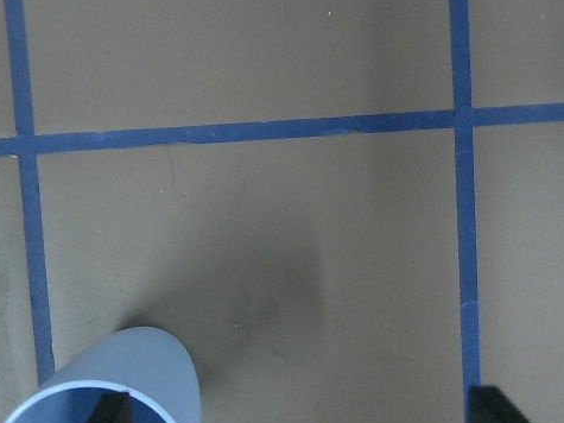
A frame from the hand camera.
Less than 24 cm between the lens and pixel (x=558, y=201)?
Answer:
no
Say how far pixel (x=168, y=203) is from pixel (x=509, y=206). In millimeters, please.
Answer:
approximately 186 mm
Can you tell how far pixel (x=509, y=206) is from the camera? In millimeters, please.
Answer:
approximately 304 mm
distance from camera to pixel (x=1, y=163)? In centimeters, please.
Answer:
approximately 28.9 cm
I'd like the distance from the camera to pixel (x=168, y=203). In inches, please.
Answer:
approximately 11.6 in
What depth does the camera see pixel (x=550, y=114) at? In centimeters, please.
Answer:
approximately 29.9 cm
